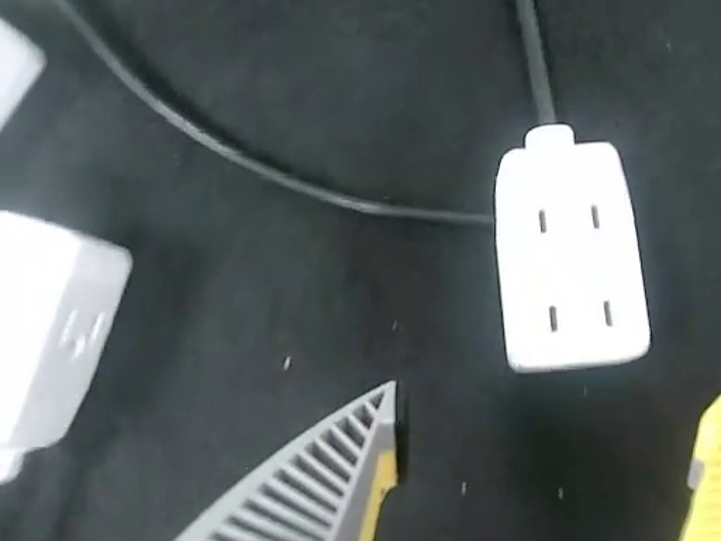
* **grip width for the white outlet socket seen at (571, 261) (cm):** 3
